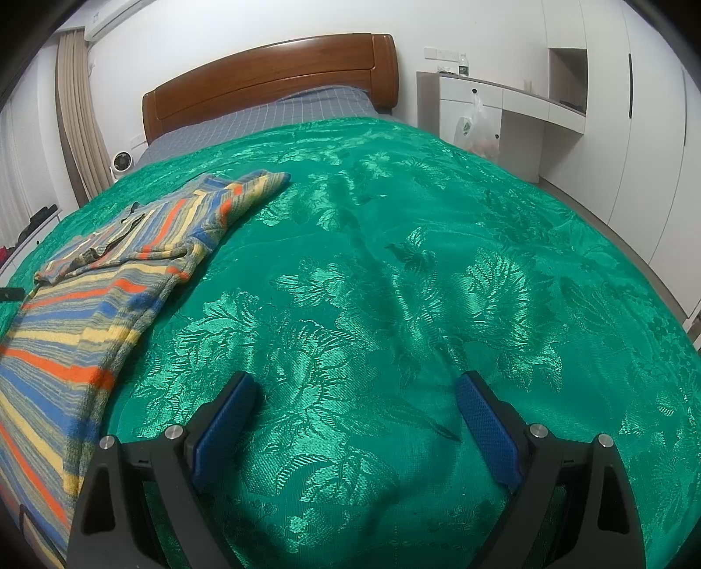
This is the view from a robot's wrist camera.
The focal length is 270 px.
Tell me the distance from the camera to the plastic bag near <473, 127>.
113.6 cm.
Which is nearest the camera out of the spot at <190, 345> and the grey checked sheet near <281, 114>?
The spot at <190, 345>.
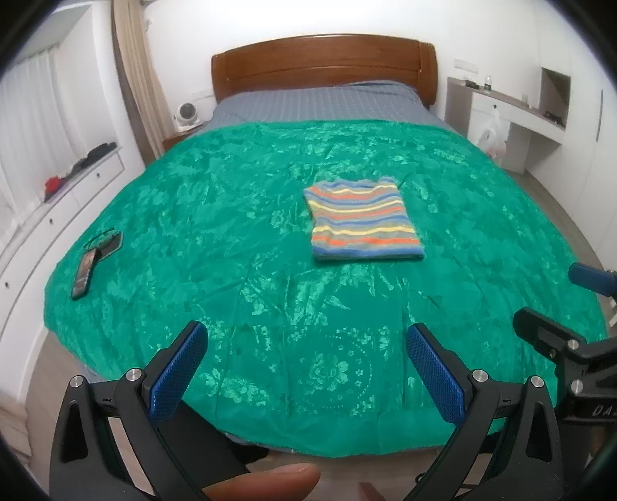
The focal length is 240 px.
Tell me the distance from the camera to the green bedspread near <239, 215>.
49.1 cm.
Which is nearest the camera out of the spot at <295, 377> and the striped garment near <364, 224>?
The spot at <295, 377>.
